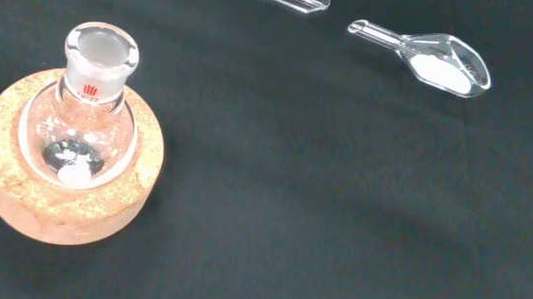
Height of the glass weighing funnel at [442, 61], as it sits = 0.025 m
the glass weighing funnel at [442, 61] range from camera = 0.415 m
